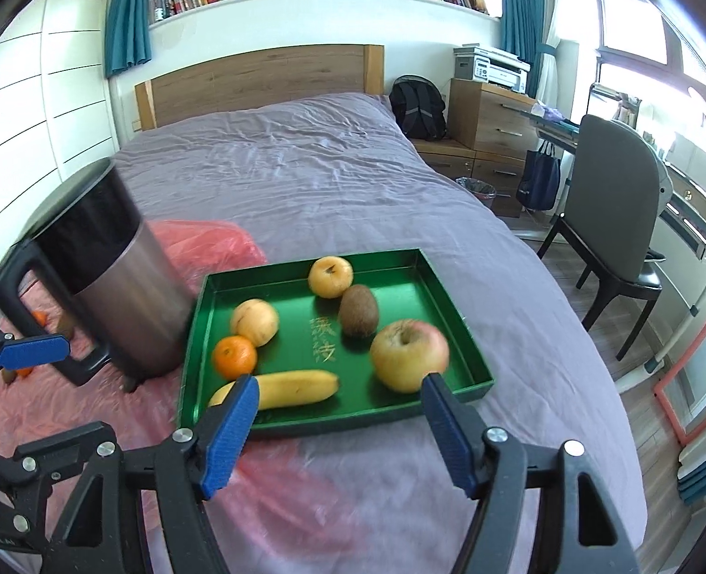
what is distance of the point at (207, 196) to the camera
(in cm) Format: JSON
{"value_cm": 59.9}
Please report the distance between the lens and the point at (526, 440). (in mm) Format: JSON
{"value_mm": 202}
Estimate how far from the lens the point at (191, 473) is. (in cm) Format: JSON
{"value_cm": 5.6}
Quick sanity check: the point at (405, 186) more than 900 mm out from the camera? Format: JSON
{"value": false}
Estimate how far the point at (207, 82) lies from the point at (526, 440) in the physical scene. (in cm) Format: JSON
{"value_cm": 196.0}
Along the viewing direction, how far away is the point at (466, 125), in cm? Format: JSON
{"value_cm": 137.9}
